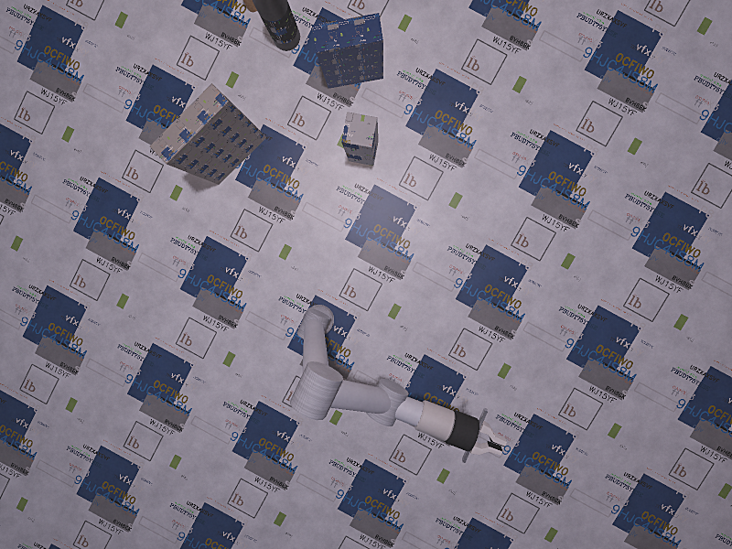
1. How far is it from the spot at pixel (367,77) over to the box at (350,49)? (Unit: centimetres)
17 cm.
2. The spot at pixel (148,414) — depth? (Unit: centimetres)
122 cm.
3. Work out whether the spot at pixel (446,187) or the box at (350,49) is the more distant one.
The spot at pixel (446,187).
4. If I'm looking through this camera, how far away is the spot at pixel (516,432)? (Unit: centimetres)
118 cm.
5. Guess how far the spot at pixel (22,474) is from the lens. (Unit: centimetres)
125 cm.
